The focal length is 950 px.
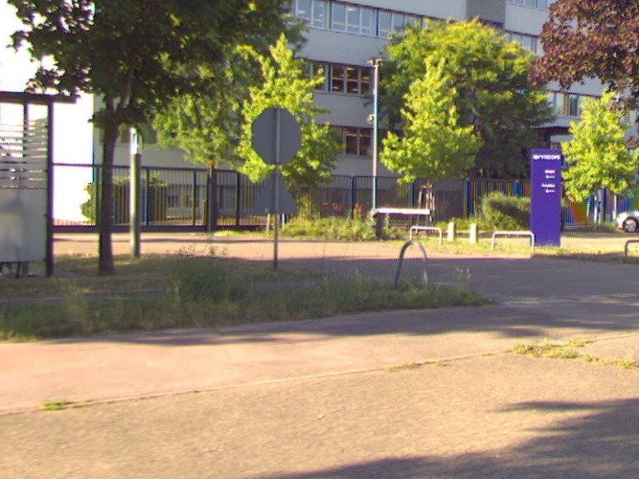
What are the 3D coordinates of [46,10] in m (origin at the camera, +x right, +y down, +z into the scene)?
(-3.53, -2.92, 13.10)

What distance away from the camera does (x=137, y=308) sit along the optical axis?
10267 millimetres

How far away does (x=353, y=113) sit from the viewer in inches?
2292

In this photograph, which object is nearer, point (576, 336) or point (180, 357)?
point (180, 357)

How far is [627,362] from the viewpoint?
783 centimetres

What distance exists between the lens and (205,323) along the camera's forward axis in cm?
974

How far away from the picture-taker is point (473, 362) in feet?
26.3

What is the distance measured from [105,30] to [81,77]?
104cm

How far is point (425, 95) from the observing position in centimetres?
3865

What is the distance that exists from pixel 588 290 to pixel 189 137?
117 ft

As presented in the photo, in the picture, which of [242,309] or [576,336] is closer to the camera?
[576,336]

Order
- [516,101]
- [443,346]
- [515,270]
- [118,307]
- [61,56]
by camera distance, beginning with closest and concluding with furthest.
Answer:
[443,346], [118,307], [61,56], [515,270], [516,101]

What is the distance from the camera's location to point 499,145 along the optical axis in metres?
52.9

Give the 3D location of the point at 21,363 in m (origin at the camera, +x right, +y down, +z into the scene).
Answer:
(-2.26, 0.92, 7.79)

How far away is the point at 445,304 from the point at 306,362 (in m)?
3.68

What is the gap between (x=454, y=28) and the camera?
53.5 metres

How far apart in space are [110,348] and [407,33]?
4881 cm

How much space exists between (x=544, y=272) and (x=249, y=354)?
890 cm

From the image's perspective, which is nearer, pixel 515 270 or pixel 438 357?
pixel 438 357

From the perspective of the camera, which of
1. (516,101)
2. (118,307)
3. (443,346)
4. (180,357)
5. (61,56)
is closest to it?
(180,357)

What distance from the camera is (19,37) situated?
45.6 feet

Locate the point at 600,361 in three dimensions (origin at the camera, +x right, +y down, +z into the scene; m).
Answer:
(2.42, 1.02, 7.95)

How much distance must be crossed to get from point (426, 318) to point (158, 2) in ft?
22.0
